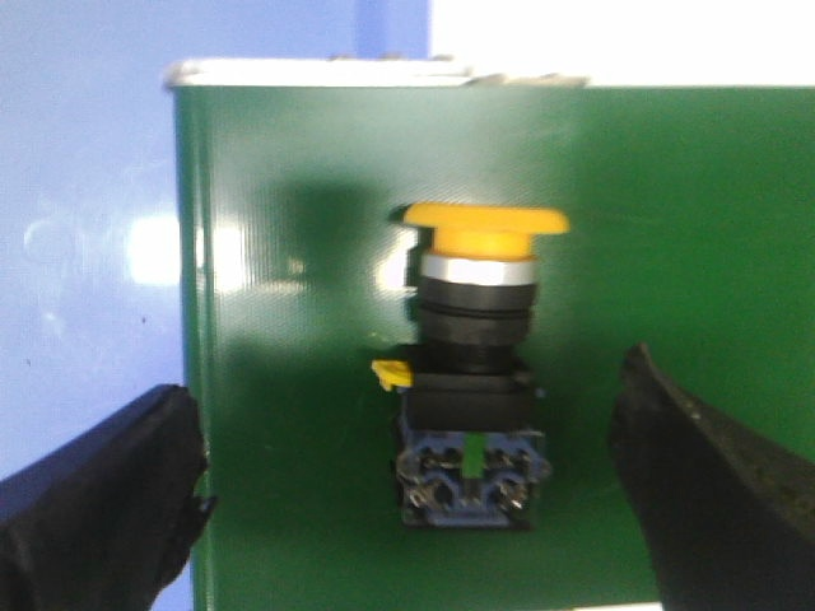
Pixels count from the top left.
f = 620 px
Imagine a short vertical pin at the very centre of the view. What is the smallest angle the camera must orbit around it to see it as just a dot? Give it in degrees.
about 7 degrees
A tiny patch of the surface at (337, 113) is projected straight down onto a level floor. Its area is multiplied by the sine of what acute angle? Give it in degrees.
about 86 degrees
